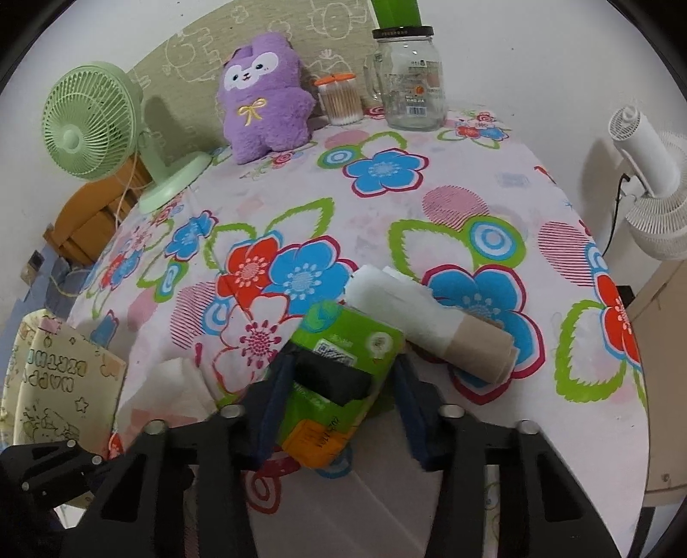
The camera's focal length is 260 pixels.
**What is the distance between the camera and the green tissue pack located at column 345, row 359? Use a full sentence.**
From the viewpoint of this photo, the green tissue pack located at column 345, row 359 is 108 mm away.

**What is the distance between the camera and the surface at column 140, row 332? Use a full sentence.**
From the viewpoint of this photo, the surface at column 140, row 332 is 194 mm away.

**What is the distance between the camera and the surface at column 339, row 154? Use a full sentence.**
From the viewpoint of this photo, the surface at column 339, row 154 is 276 mm away.

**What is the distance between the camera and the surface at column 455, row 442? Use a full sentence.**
From the viewpoint of this photo, the surface at column 455, row 442 is 62 mm away.

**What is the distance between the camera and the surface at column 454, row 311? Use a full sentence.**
From the viewpoint of this photo, the surface at column 454, row 311 is 122 mm away.

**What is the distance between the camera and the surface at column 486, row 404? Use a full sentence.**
From the viewpoint of this photo, the surface at column 486, row 404 is 107 mm away.

